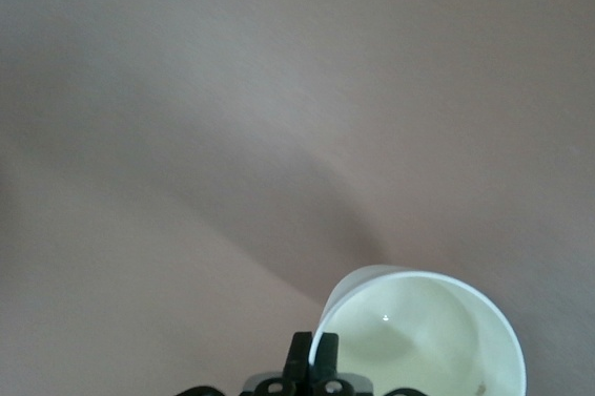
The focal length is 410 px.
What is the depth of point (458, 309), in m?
0.195
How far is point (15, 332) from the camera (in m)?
0.288
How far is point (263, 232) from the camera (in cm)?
26.6
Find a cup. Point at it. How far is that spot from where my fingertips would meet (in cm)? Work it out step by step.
Where the fingertips would meet: pixel (314, 370), depth ≈ 16.4 cm
Cup: pixel (418, 330), depth ≈ 21.5 cm
Ahead = object depth - fingertip depth = 21.5 - 16.4 = 5.1 cm
Right of the fingertips ≈ 5.2 cm
Down from the fingertips ≈ -0.2 cm
Distance = sqrt(ahead^2 + right^2 + down^2) = sqrt(5.1^2 + 5.2^2 + (-0.2)^2) = 7.3 cm
